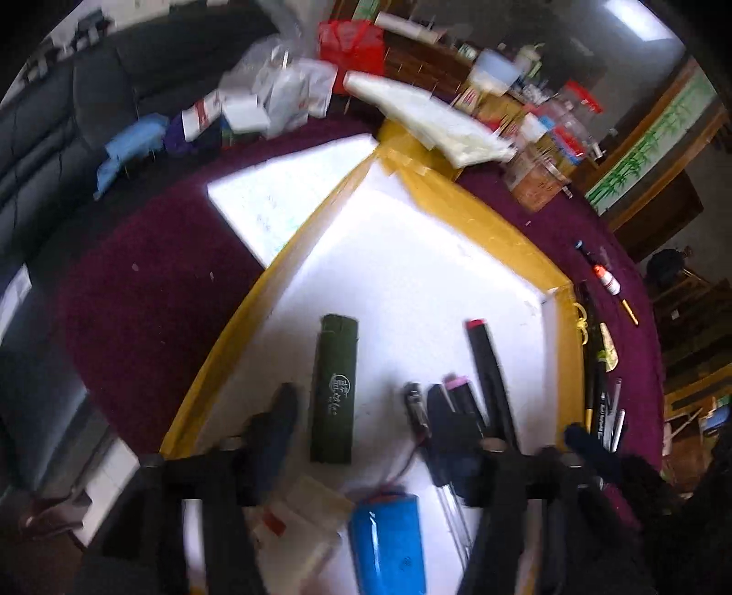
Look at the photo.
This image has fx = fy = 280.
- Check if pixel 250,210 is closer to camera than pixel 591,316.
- Yes.
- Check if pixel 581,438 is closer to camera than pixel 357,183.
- Yes.
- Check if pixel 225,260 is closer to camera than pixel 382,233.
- Yes.
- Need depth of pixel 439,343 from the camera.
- ~7.2 inches.
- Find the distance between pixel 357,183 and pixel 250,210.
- ~3.2 inches.
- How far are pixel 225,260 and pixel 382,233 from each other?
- ~4.5 inches.
